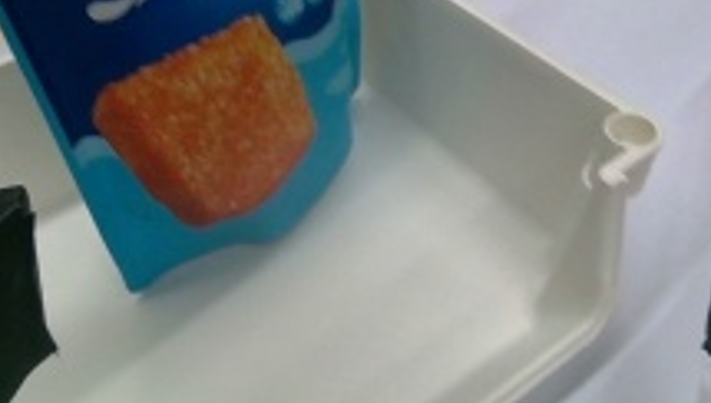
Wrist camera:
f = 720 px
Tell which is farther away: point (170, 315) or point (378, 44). point (378, 44)
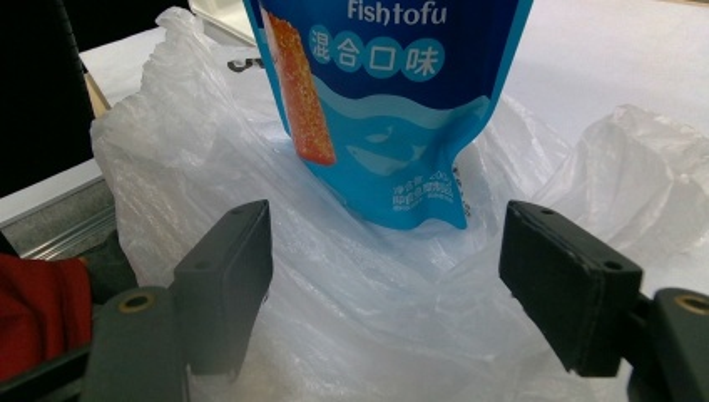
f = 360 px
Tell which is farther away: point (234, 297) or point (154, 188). point (154, 188)
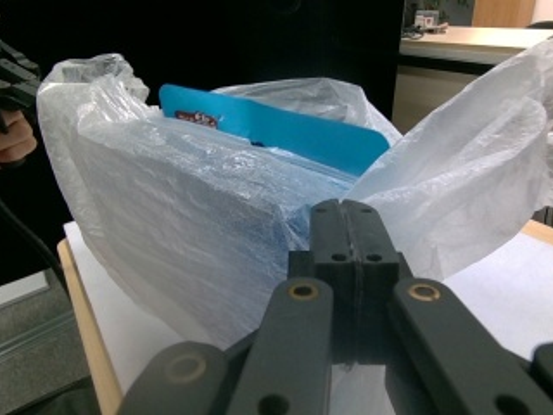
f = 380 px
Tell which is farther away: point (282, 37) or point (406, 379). point (282, 37)
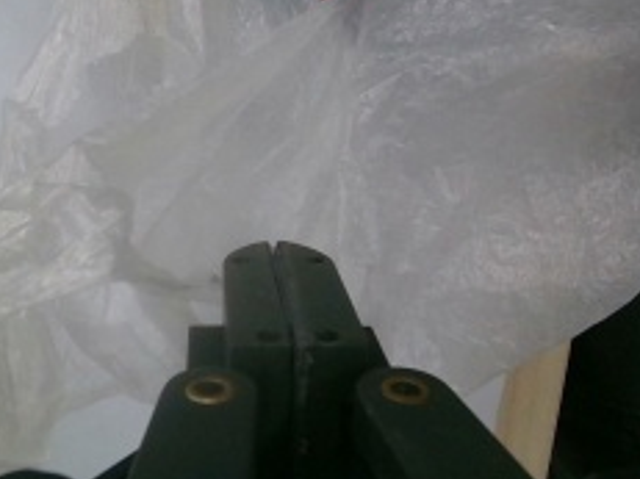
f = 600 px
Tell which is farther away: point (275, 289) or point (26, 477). point (275, 289)
